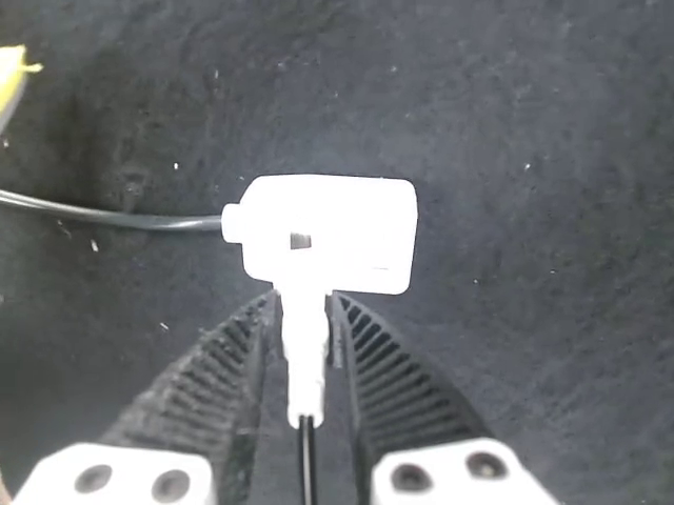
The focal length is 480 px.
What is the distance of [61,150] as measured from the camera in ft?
0.48

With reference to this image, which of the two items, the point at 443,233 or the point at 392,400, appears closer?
the point at 392,400

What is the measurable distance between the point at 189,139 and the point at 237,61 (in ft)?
0.09

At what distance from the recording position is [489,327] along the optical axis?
0.16m

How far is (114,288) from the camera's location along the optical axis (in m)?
0.16

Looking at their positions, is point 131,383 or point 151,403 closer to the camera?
point 151,403

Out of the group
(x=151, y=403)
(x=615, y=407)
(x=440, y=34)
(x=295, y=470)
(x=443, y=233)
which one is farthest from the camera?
(x=295, y=470)

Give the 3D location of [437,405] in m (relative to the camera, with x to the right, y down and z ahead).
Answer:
(0.020, 0.029, 0.088)

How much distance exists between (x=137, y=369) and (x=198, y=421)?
0.10m

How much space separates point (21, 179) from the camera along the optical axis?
0.15 m

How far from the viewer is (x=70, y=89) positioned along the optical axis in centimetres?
13.8

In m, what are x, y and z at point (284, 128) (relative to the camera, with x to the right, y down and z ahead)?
(-0.013, -0.034, 0.140)

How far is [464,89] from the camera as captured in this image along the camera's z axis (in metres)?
0.13

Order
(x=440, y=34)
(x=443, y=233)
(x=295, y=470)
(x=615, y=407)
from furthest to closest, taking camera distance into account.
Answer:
(x=295, y=470), (x=615, y=407), (x=443, y=233), (x=440, y=34)

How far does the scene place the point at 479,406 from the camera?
0.576ft

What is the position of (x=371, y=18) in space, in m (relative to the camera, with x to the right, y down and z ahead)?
(0.011, -0.060, 0.127)

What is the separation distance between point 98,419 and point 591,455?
7.47 inches

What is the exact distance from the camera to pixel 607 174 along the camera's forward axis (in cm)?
14.1

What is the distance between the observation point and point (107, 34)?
131 mm

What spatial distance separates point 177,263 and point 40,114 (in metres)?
0.06

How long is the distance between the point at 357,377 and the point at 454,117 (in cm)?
8.0

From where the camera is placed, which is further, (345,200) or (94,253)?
(94,253)

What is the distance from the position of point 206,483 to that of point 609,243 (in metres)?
0.14
